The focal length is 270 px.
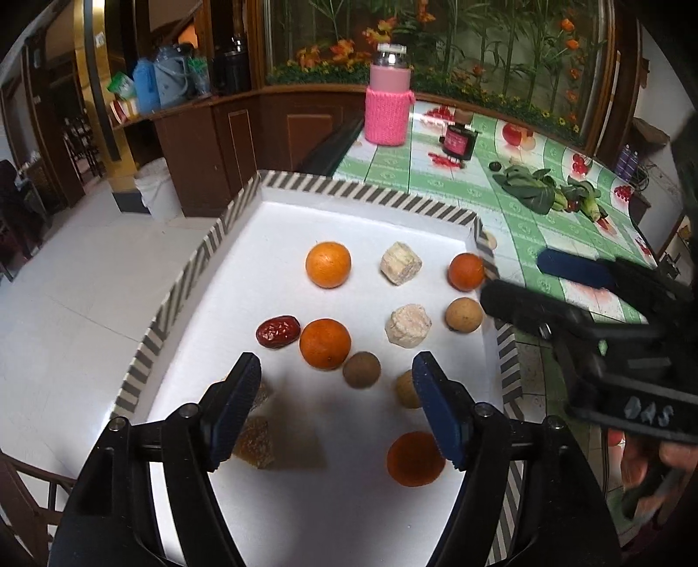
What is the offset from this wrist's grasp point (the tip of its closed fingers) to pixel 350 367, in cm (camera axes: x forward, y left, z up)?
(2.5, -0.9, -1.4)

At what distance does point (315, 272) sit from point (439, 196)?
223mm

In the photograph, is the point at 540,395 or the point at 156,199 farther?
the point at 156,199

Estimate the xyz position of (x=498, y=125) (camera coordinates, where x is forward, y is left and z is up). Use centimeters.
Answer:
(44.6, -36.8, 36.3)

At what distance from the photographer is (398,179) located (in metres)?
0.343

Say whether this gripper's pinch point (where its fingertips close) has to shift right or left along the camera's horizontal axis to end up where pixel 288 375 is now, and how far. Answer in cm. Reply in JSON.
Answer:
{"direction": "left", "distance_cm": 2.9}

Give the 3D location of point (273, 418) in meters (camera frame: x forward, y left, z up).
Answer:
(0.142, 0.037, -0.079)

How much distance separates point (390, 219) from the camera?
0.842ft

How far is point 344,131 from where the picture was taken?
459mm

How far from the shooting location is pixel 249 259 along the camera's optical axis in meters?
0.217

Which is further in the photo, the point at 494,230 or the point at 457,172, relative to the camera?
the point at 457,172

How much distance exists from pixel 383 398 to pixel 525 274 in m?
0.209

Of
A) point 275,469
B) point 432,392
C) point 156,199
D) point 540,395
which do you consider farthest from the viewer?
point 156,199

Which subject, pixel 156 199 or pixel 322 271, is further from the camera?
pixel 156 199

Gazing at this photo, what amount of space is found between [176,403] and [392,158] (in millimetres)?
424

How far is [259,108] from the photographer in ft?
3.651

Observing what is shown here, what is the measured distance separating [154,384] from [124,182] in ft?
6.940

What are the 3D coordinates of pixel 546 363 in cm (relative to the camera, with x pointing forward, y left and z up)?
(16.8, -17.8, -6.6)

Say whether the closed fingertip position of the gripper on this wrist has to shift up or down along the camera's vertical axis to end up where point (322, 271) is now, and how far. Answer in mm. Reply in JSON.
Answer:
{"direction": "up", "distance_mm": 45}

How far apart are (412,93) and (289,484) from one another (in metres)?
0.515

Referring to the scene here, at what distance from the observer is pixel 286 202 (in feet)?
0.865

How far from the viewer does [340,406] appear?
0.494 ft

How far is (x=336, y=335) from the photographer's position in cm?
15.6

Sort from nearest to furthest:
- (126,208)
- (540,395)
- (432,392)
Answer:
(432,392) → (540,395) → (126,208)

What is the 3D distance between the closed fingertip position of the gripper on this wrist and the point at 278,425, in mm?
58

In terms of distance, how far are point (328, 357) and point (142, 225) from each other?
1.975 metres

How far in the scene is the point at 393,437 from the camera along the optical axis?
0.138 m
